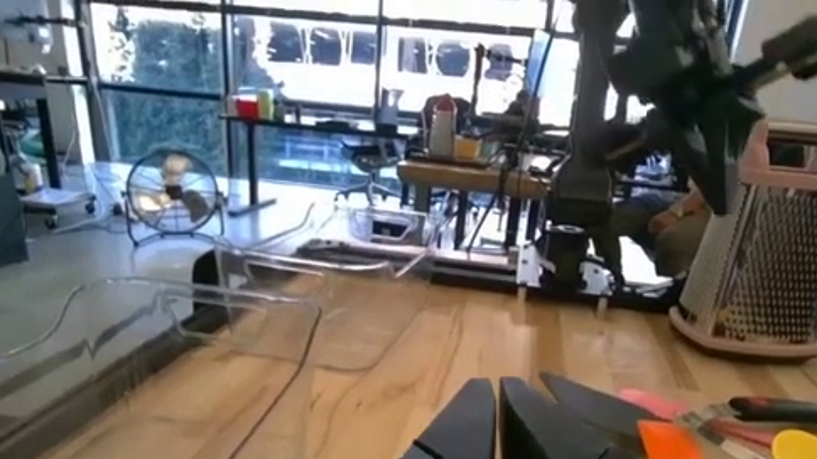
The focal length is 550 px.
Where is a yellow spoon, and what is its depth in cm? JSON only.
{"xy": [806, 456], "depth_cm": 38.3}
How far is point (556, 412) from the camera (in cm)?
8.6
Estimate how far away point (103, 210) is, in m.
4.14
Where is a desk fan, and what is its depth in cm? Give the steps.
Pixel: (171, 186)
Edges: (125, 200), (217, 188)
Size in the image = sqrt((217 - 125)**2 + (200 - 188)**2) = 93 px
True size ~ 67.4 cm
Distance = focal length * true size / size in the image = 550 * 67.4 / 93 = 398.6 cm
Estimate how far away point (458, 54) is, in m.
4.06
